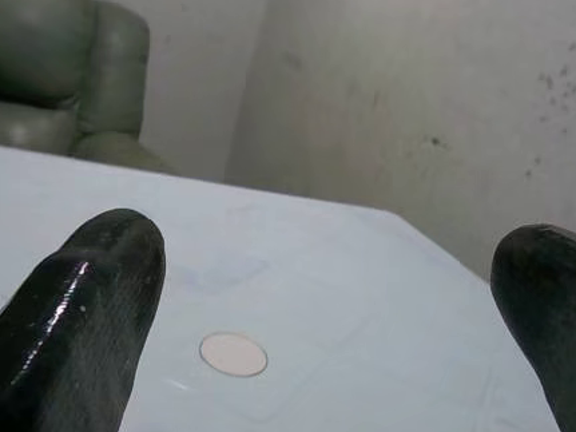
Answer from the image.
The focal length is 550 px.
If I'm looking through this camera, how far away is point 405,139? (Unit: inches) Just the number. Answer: 39.5
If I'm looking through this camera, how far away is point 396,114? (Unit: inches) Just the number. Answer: 40.7
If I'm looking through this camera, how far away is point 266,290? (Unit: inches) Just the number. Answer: 19.5
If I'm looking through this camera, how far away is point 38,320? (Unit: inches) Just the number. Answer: 2.6
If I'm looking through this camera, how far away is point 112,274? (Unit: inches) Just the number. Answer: 3.0
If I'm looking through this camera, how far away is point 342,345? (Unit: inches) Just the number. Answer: 17.4
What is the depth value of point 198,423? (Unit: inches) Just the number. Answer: 12.5
